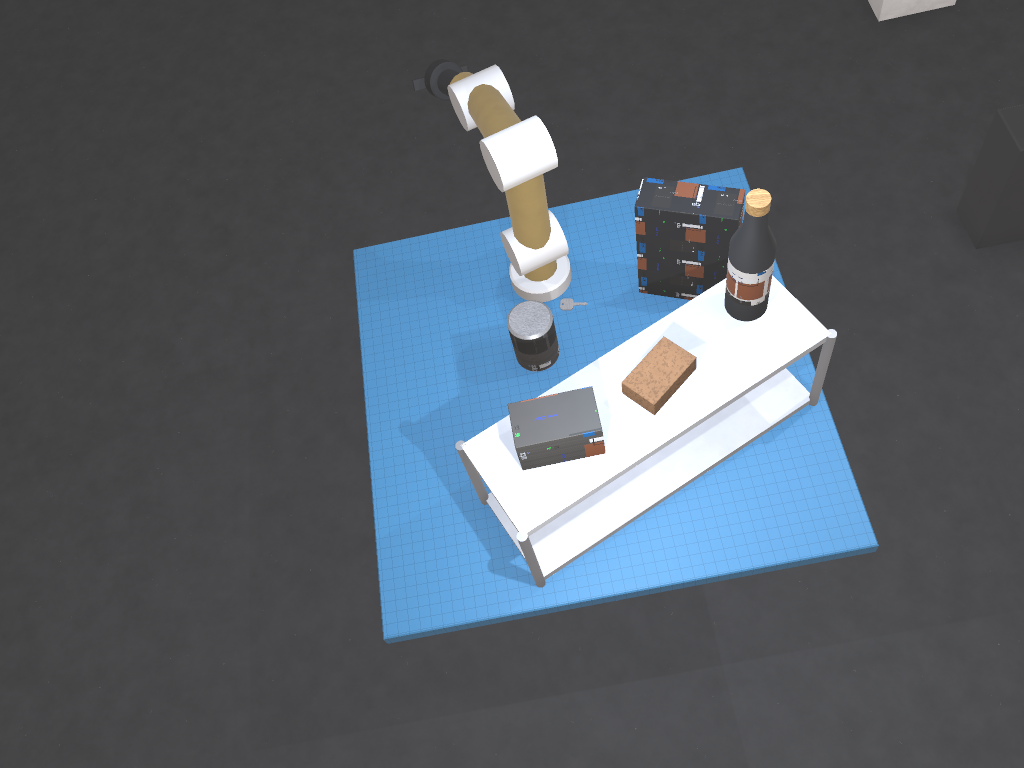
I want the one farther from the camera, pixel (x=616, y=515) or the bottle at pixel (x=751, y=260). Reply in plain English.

Pixel (x=616, y=515).

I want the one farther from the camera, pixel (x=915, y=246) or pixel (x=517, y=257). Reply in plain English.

Pixel (x=915, y=246).

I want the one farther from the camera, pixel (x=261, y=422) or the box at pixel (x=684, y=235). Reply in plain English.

Pixel (x=261, y=422).

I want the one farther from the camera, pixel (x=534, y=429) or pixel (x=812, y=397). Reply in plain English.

Pixel (x=812, y=397).

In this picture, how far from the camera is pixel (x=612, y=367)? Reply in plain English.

I'd say 1.3 m.

